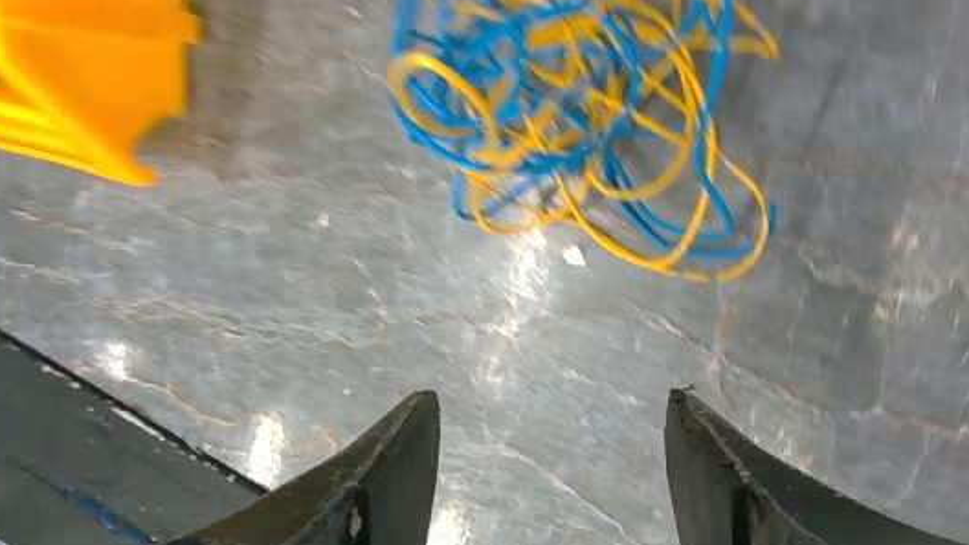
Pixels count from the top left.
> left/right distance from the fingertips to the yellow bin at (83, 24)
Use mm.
left by 144 millimeters
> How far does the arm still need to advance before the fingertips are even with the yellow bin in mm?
around 133 millimeters
